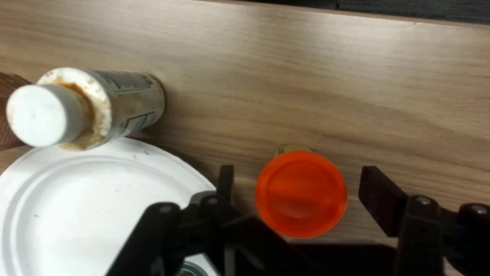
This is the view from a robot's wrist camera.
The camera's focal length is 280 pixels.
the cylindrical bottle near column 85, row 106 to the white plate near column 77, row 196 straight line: 13 centimeters
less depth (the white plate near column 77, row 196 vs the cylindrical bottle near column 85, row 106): the cylindrical bottle
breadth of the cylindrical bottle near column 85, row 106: 4 centimeters
